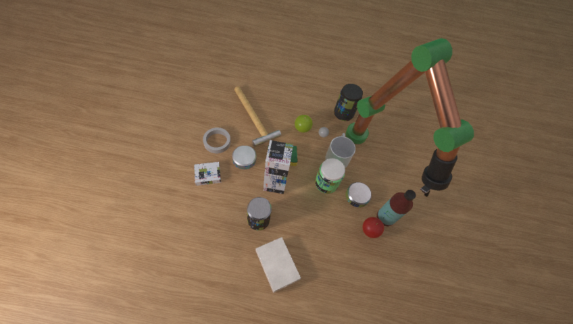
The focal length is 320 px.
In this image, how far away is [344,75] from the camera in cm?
140.8

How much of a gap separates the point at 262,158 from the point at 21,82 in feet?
3.206

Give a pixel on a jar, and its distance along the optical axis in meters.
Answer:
(330, 175), 1.025 meters

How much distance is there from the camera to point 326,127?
3.989 feet

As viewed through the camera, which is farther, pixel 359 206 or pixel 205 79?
pixel 205 79

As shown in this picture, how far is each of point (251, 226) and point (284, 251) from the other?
13.1 cm

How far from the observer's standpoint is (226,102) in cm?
127.2

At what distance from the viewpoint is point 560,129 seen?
1.373 m

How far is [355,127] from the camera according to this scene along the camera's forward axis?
1.186m

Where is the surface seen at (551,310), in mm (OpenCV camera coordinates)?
(827, 464, 997)

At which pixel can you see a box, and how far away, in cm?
[277,166], 93.7 cm

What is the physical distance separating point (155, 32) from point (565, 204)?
1.808 m

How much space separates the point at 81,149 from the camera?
1114mm

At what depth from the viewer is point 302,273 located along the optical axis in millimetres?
981

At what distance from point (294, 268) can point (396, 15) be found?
4.582 ft

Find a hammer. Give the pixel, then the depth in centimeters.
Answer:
(257, 121), 121.1 centimeters

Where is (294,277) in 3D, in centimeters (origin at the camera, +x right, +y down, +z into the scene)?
(2.3, 33.9, 93.9)

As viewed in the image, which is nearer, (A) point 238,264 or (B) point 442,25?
(A) point 238,264

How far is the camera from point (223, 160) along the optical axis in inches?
45.04

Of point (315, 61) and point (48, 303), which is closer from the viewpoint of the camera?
point (48, 303)
